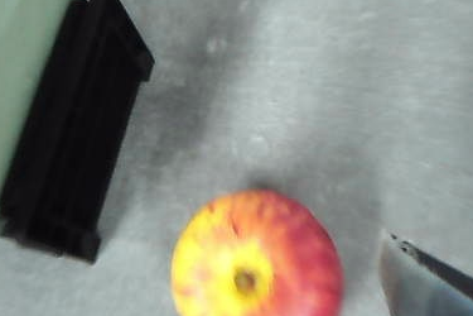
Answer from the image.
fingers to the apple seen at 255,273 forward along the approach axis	7.1 cm
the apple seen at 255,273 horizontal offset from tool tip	right by 2.3 cm
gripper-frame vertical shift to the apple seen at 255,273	down by 5.7 cm
